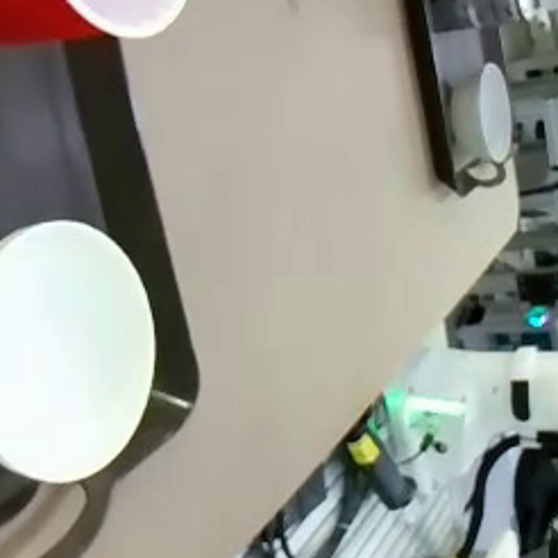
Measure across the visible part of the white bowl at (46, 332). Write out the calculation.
Real span ≈ 11.6 cm
Edges: (46, 223), (46, 479)
Span in the image = 479 - 223 = 256 px
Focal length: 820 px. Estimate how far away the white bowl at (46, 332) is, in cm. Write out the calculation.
Distance = focal length * real span / span in the image = 820 * 11.6 / 256 = 37.2 cm
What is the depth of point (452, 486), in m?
1.33
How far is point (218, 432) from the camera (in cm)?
55.1
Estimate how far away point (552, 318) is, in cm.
330.1
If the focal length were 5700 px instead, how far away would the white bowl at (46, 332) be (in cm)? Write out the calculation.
Distance = focal length * real span / span in the image = 5700 * 11.6 / 256 = 258.3 cm
